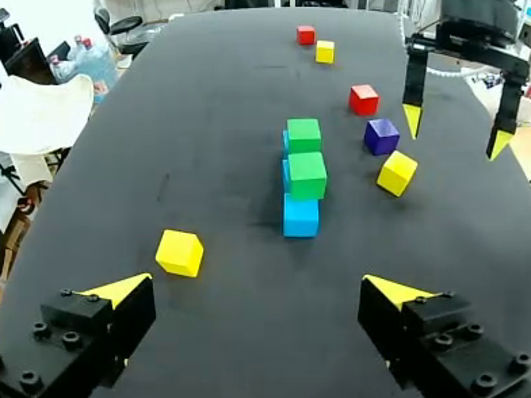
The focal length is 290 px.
The yellow cube at column 397, row 172, as compared with the green cube at column 306, row 172, is found further to the right in the image.
Vertical direction of the green cube at column 306, row 172 from the red cube at column 365, row 98 in the frame: down
Pushing the red cube at column 365, row 98 to the green cube at column 306, row 172 moves it, in depth from the camera, closer
As the camera sees it, getting the yellow cube at column 397, row 172 to the purple cube at column 382, row 136 takes a move of 0.0 centimetres to the left, 4.2 centimetres up and 3.5 centimetres forward.
